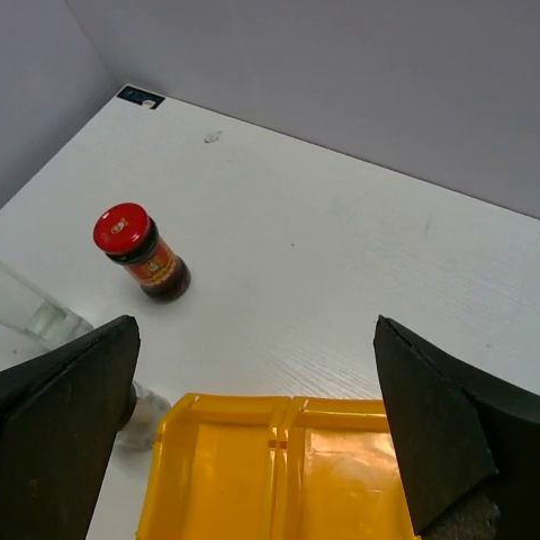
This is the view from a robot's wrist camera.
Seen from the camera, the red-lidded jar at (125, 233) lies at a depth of 485mm.
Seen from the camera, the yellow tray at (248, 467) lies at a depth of 462mm.
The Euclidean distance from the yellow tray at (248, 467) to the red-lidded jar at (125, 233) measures 285mm.
